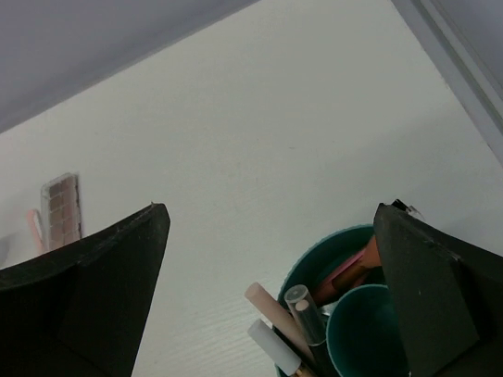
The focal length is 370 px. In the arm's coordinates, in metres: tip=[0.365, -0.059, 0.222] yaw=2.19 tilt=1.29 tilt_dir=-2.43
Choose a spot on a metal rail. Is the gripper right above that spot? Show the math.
Metal rail: pixel (476, 88)
Going straight down, the gripper lands at: (335, 266)
Offset right in the picture ≈ 0.153 m
Offset up in the picture ≈ 0.188 m
Picture right, in the arm's axes = (cos(yaw), sin(yaw)) = (cos(2.19), sin(2.19)) = (-0.580, 0.814)
Picture up, in the arm's axes = (-sin(yaw), cos(yaw)) = (-0.814, -0.580)
Move = offset right * picture right + offset up * picture up = 0.153 * (-0.580, 0.814) + 0.188 * (-0.814, -0.580) = (-0.242, 0.016) m
Goal = tip + move = (0.365, -0.059) + (-0.242, 0.016) = (0.123, -0.043) m
Length of the move = sqrt((-0.242)^2 + 0.016^2) = 0.243 m
Lined up (within 0.02 m)? 0.243 >= 0.02, so no
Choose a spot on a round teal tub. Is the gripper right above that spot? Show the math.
Round teal tub: pixel (320, 259)
Going straight down, the gripper lands at: (335, 266)
Offset right in the picture ≈ -0.010 m
Offset up in the picture ≈ 0.003 m
Picture right, in the arm's axes = (cos(yaw), sin(yaw)) = (cos(2.19), sin(2.19)) = (-0.580, 0.814)
Picture up, in the arm's axes = (-sin(yaw), cos(yaw)) = (-0.814, -0.580)
Move = offset right * picture right + offset up * picture up = -0.010 * (-0.580, 0.814) + 0.003 * (-0.814, -0.580) = (0.003, -0.010) m
Goal = tip + move = (0.365, -0.059) + (0.003, -0.010) = (0.368, -0.069) m
Length of the move = sqrt(0.003^2 + (-0.010)^2) = 0.010 m
Lined up (within 0.02 m)? 0.010 < 0.02, so yes
